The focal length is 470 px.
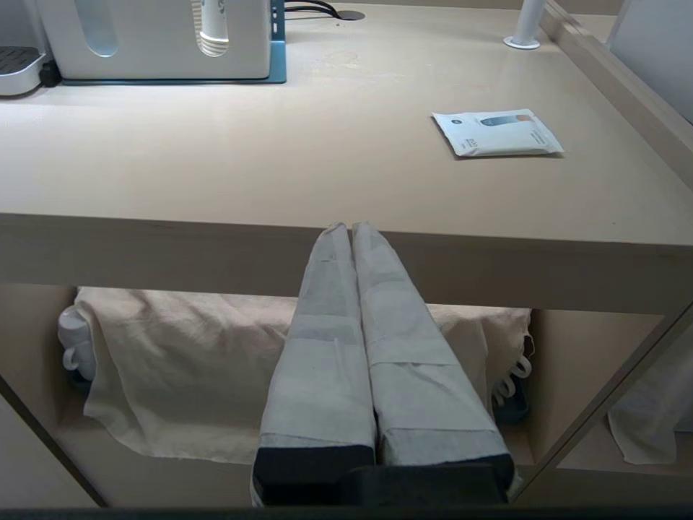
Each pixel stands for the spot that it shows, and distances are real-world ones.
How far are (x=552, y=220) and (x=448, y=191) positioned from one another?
98 millimetres

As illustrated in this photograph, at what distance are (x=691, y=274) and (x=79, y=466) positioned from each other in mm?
965

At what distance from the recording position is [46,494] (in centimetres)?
89.4

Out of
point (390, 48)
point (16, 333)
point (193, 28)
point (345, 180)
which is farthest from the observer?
point (390, 48)

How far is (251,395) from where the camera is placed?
77.1 centimetres

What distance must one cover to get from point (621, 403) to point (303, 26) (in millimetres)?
842

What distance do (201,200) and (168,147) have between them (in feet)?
0.349

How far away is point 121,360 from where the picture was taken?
0.732 m

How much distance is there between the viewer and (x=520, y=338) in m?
0.756

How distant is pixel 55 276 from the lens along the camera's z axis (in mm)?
466

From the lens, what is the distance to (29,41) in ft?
1.974

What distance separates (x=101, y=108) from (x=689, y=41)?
705 millimetres

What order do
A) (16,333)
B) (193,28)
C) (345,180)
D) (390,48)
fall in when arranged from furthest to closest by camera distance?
(390,48), (16,333), (193,28), (345,180)

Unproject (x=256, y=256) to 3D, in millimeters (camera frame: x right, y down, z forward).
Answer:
(-85, -4, 437)

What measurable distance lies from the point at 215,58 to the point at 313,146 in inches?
8.20

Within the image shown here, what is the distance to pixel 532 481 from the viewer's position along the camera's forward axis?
0.837 metres

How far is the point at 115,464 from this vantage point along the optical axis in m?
0.808

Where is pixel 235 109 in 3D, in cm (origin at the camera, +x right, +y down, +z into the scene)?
(-13.6, -18.4, 56.8)

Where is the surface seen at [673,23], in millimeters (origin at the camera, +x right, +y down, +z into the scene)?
(399, -290, 613)

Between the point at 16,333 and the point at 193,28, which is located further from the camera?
the point at 16,333

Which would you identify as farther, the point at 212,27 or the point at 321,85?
the point at 321,85

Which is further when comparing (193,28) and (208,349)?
(208,349)

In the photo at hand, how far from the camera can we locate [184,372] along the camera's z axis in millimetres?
757
